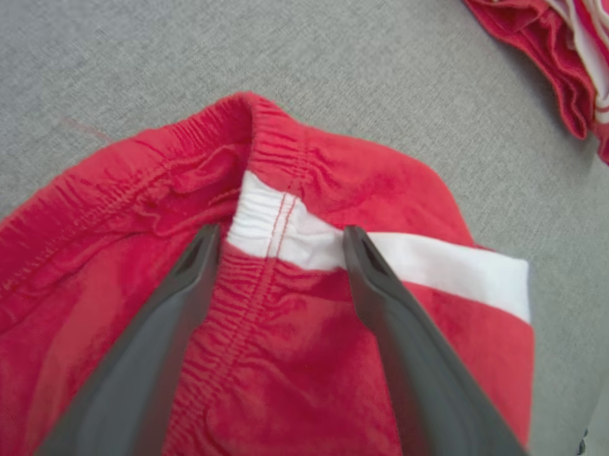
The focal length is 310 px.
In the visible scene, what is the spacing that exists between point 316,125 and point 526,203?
13.2cm

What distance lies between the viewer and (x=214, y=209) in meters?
0.111

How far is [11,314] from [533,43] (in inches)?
11.11

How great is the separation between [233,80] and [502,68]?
16.5 cm

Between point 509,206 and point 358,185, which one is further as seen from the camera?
point 509,206

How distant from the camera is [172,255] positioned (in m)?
0.106

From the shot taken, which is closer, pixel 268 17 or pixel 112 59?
pixel 112 59

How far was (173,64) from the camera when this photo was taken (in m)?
0.122

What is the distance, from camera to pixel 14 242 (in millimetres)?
81

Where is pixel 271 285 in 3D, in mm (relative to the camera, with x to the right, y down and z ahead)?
(-11, 19, 102)

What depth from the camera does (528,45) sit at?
185mm

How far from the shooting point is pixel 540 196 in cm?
19.0

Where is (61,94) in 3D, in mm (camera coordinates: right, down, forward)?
(-93, -51, 106)

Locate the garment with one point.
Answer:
(279, 354)

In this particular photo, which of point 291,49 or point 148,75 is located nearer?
point 148,75

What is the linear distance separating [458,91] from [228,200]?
0.475 feet

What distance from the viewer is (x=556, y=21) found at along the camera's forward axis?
17.5cm

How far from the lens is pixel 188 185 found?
0.105 meters
